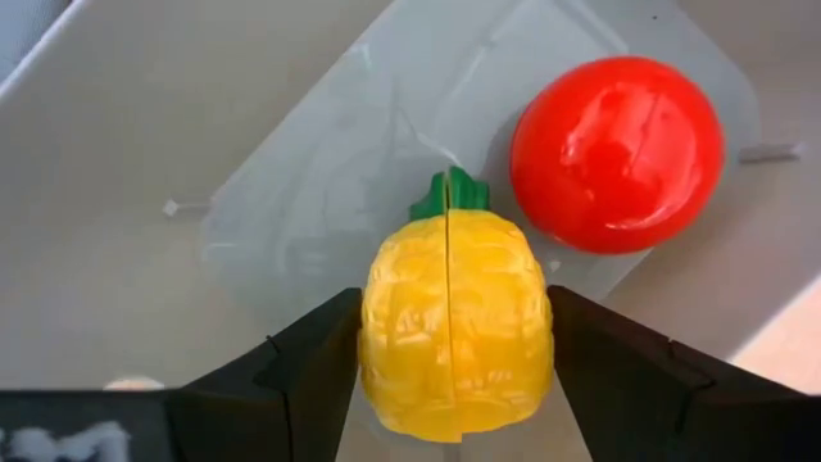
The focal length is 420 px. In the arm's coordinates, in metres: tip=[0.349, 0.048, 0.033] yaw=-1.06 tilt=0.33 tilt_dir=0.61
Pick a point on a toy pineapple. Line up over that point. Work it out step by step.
Toy pineapple: at (452, 321)
Spot straight below the gripper: (455, 303)
Offset right in the picture ≈ -0.003 m
Offset up in the picture ≈ 0.001 m
Picture right, in the arm's axes = (cos(yaw), sin(yaw)) = (cos(-1.06), sin(-1.06)) = (0.489, -0.872)
Picture up, in the arm's axes = (-sin(yaw), cos(yaw)) = (0.872, 0.489)
Move = offset right * picture right + offset up * picture up = -0.003 * (0.489, -0.872) + 0.001 * (0.872, 0.489) = (-0.001, 0.003) m
Goal = tip + move = (0.349, 0.048) + (-0.001, 0.003) = (0.348, 0.051) m
Distance to move = sqrt((-0.001)^2 + 0.003^2) = 0.003 m
Lined up already (within 0.02 m)? 0.003 < 0.02, so yes
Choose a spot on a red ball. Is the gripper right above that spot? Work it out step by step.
Red ball: at (616, 152)
Spot straight below the gripper: (455, 303)
Offset right in the picture ≈ 0.038 m
Offset up in the picture ≈ 0.039 m
Picture right, in the arm's axes = (cos(yaw), sin(yaw)) = (cos(-1.06), sin(-1.06)) = (0.489, -0.872)
Picture up, in the arm's axes = (-sin(yaw), cos(yaw)) = (0.872, 0.489)
Move = offset right * picture right + offset up * picture up = 0.038 * (0.489, -0.872) + 0.039 * (0.872, 0.489) = (0.053, -0.014) m
Goal = tip + move = (0.349, 0.048) + (0.053, -0.014) = (0.402, 0.034) m
Distance to move = sqrt(0.053^2 + (-0.014)^2) = 0.055 m
Lined up (within 0.02 m)? 0.055 >= 0.02, so no
